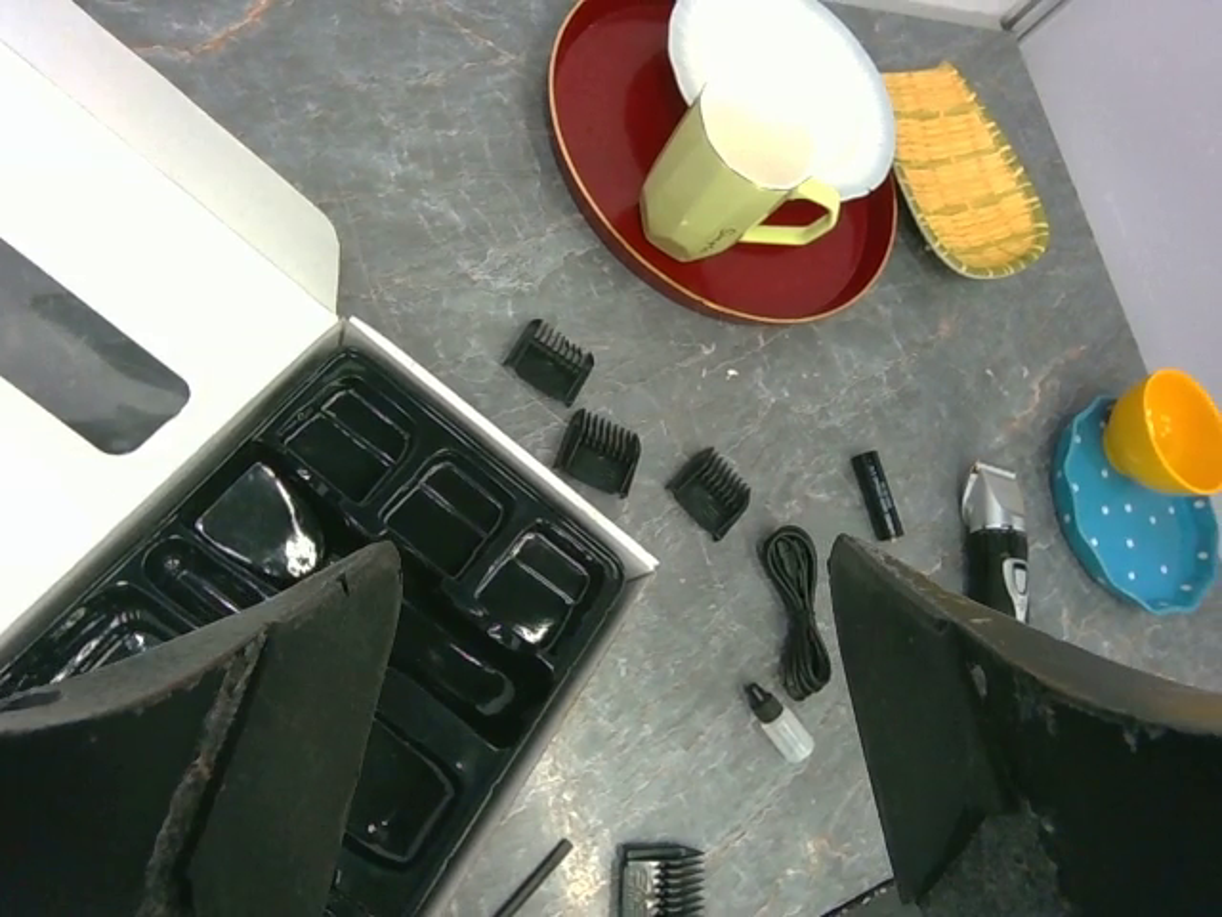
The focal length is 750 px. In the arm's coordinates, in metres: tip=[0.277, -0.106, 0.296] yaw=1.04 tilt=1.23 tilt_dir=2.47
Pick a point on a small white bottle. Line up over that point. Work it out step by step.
Small white bottle: pixel (783, 726)
Spot straight below the gripper: (427, 651)
Gap right in the picture: about 0.222 m
Gap up in the picture: about -0.037 m
Picture right, in the arm's axes = (cos(yaw), sin(yaw)) = (cos(1.04), sin(1.04)) = (0.506, 0.862)
Picture up, in the arm's axes = (-sin(yaw), cos(yaw)) = (-0.862, 0.506)
Move = gap right * picture right + gap up * picture up = 0.222 * (0.506, 0.862) + (-0.037) * (-0.862, 0.506) = (0.144, 0.173) m
Target = tip + move = (0.277, -0.106) + (0.144, 0.173) = (0.421, 0.067) m
Distance to move = sqrt(0.144^2 + 0.173^2) = 0.225 m
Lined up before the move (within 0.02 m)? 0.225 >= 0.02, so no
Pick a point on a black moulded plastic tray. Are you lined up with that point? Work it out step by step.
Black moulded plastic tray: pixel (510, 591)
Spot straight below the gripper: (427, 651)
Gap right in the picture: about 0.039 m
Gap up in the picture: about 0.031 m
Picture right, in the arm's axes = (cos(yaw), sin(yaw)) = (cos(1.04), sin(1.04)) = (0.506, 0.862)
Picture up, in the arm's axes = (-sin(yaw), cos(yaw)) = (-0.862, 0.506)
Move = gap right * picture right + gap up * picture up = 0.039 * (0.506, 0.862) + 0.031 * (-0.862, 0.506) = (-0.007, 0.049) m
Target = tip + move = (0.277, -0.106) + (-0.007, 0.049) = (0.270, -0.057) m
Distance to move = sqrt((-0.007)^2 + 0.049^2) = 0.049 m
Lined up (within 0.02 m)? 0.049 >= 0.02, so no
